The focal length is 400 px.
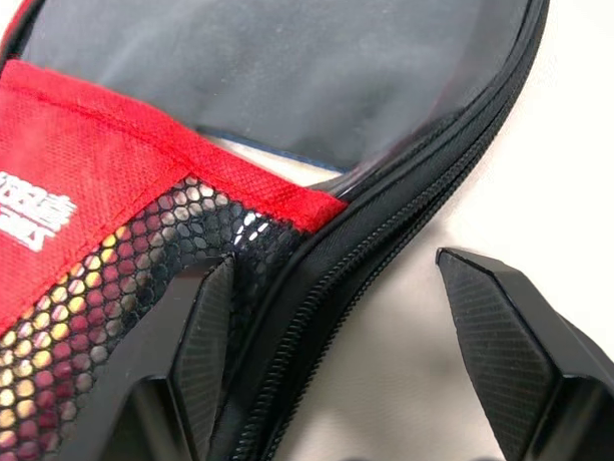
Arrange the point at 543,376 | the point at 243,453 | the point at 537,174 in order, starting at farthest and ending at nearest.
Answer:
1. the point at 537,174
2. the point at 243,453
3. the point at 543,376

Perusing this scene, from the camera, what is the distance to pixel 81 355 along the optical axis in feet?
0.301

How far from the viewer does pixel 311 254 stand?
96mm

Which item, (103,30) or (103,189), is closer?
(103,189)

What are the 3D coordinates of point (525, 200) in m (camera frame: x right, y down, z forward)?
(0.062, -0.008, 0.114)

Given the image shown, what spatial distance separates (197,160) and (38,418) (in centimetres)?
7.4

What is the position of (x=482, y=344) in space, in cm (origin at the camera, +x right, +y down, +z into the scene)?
(3.6, 2.3, 8.2)

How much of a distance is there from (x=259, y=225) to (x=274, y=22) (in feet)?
0.232

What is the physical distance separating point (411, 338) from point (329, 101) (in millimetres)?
70

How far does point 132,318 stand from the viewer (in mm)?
95

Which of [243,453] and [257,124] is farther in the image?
[257,124]

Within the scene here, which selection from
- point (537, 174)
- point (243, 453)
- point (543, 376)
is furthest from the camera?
point (537, 174)

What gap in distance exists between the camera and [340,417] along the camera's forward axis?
0.101 m

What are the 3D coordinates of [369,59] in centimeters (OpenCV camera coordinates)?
(1.8, -5.1, 11.7)

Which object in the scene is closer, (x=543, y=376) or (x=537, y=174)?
(x=543, y=376)

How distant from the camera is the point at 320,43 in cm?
12.2

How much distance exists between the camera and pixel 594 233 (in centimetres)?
10.9

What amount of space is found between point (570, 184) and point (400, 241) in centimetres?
5.6

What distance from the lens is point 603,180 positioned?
114mm

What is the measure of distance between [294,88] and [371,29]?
0.030 metres

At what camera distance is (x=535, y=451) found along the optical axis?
0.066m

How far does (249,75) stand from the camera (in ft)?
0.400

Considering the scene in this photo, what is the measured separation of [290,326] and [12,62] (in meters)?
0.129
